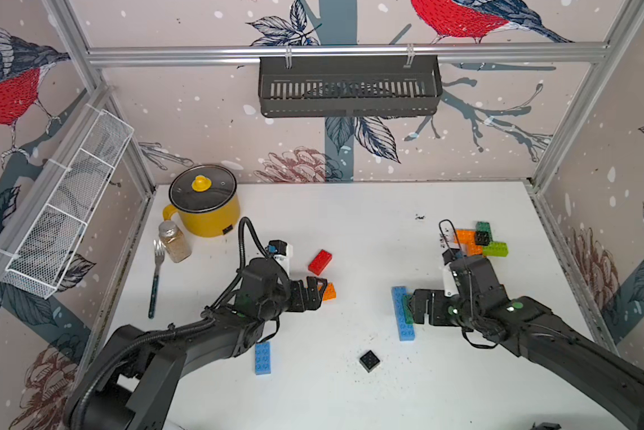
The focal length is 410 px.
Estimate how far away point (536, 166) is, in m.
1.223
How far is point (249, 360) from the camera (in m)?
0.890
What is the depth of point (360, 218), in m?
1.153
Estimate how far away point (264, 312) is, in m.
0.748
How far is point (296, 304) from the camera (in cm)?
82.0
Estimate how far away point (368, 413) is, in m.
0.825
